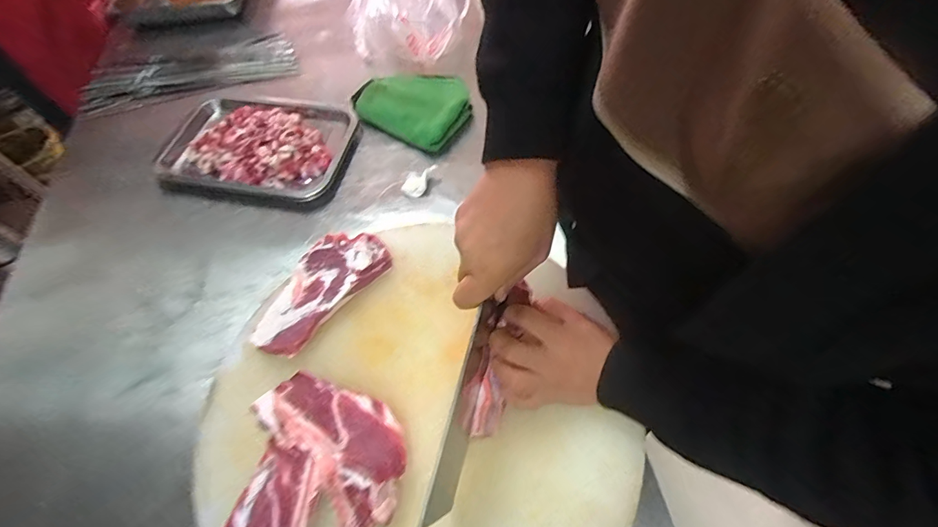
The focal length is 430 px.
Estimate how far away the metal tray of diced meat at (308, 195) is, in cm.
71.9
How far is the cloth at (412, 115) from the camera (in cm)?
74.7
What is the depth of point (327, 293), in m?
0.509
